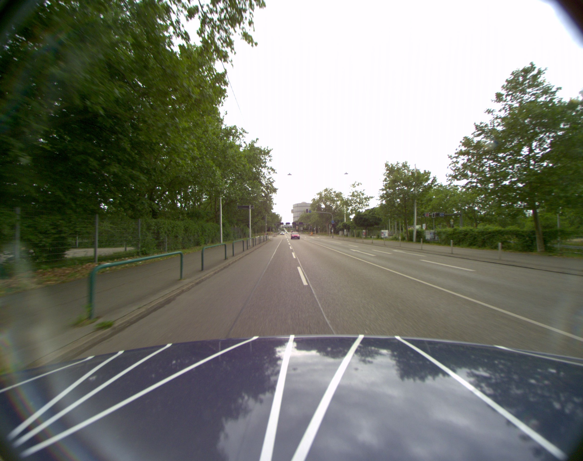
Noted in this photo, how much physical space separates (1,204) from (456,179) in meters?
22.0

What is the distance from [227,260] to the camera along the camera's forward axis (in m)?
10.9

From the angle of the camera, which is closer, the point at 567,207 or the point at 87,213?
the point at 87,213

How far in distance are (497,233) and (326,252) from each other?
12.9 m

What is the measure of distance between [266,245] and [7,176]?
750 inches

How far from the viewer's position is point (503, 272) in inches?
339

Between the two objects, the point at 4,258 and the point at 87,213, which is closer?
the point at 4,258

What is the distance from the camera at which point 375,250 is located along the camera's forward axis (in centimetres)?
1784

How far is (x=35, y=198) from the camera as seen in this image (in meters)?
6.01

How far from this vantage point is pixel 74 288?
575cm

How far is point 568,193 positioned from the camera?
34.2ft

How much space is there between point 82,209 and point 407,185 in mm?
25711

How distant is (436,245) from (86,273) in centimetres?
2498

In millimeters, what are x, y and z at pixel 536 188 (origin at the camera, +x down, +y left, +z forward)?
(-2453, -13443, 11309)

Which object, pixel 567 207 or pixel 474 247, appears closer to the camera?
pixel 567 207

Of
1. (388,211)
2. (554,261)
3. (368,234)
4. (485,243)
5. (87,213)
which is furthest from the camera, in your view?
(368,234)

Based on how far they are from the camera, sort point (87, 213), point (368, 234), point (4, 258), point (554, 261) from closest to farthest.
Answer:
point (4, 258)
point (87, 213)
point (554, 261)
point (368, 234)

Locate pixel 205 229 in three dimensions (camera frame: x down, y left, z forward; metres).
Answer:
(-0.33, 8.08, 18.88)

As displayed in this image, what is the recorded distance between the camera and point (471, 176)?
15489mm

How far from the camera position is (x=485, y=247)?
16299mm

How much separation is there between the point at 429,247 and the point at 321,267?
1448 centimetres

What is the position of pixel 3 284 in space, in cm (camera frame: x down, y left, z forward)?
(140, 778, 552)

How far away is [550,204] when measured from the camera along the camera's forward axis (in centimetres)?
1234
